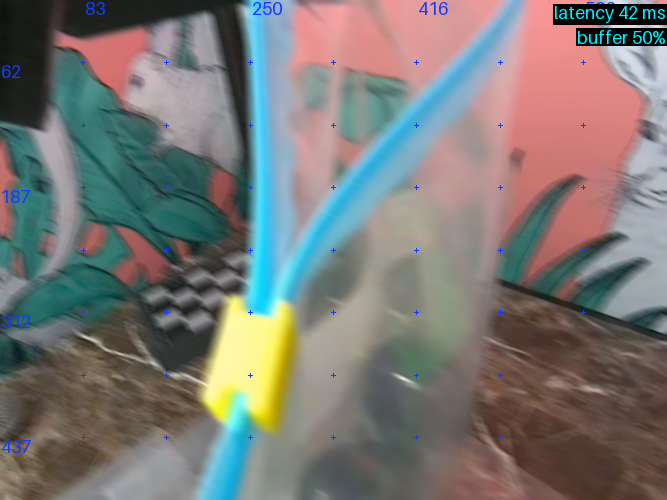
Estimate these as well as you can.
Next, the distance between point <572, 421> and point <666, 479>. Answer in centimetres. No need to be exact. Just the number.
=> 7
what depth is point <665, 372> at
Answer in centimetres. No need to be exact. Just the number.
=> 53
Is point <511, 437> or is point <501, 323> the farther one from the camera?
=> point <501, 323>
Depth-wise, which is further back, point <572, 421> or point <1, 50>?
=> point <572, 421>
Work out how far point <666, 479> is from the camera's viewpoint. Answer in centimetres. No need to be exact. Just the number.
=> 45
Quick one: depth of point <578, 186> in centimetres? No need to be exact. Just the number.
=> 60
